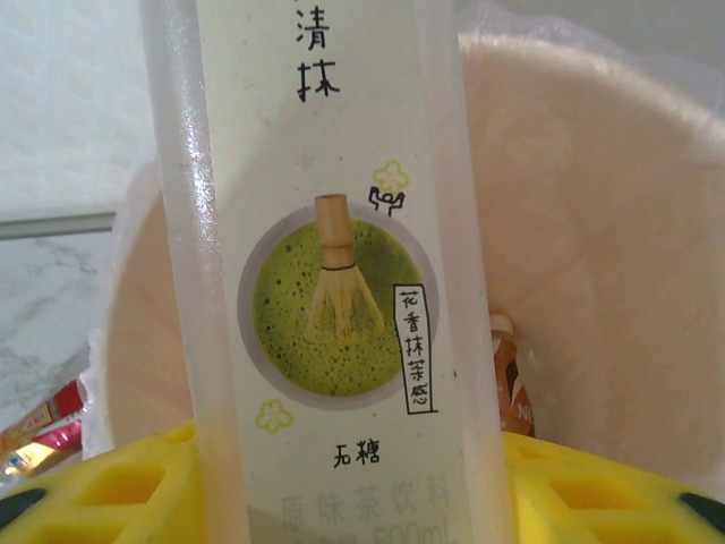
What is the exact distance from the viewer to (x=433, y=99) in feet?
0.23

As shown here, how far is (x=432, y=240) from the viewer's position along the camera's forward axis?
0.07m

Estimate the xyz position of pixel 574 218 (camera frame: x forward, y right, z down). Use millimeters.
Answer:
(270, 130, -35)

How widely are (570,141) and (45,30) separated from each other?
16.46 inches

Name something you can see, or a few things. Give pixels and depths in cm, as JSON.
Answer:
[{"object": "bin", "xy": [612, 273], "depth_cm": 26.2}, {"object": "upright matcha-tea bottle", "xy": [330, 227], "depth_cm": 6.7}]

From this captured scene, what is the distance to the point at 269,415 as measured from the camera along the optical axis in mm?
66

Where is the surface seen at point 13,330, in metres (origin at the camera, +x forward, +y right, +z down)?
(0.545, -0.431, 0.067)

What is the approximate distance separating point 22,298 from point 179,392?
0.50m

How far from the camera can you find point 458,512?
0.07 metres

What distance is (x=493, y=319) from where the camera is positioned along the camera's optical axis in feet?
1.39

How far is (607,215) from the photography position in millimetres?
246

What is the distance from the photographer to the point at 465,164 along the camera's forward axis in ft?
0.23

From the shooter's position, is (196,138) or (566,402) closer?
(196,138)

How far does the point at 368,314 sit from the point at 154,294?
16.1 centimetres

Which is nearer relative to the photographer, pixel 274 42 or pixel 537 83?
pixel 274 42

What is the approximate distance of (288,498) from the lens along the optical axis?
0.07 metres

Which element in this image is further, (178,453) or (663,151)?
(663,151)

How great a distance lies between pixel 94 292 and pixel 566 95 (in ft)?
1.83
